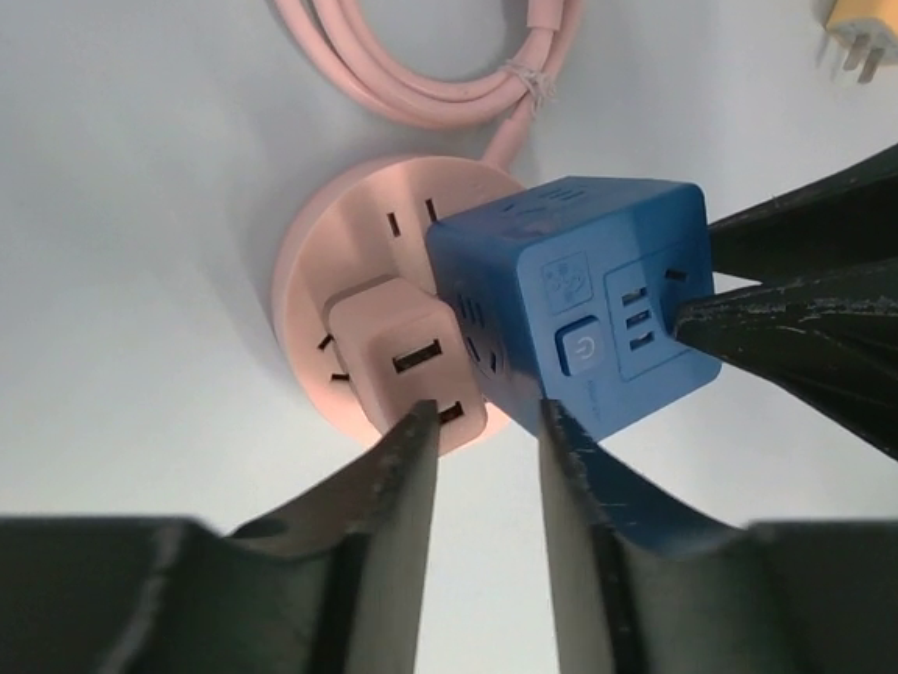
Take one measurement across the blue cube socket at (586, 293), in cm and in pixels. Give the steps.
True span ≈ 7.5 cm
Edge pixels: (550, 183), (630, 423)
Span in pixels = √((630 - 550)² + (423 - 183)²) = 253 px
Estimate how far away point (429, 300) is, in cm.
15.1
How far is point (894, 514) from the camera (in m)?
0.416
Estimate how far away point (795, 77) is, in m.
0.272
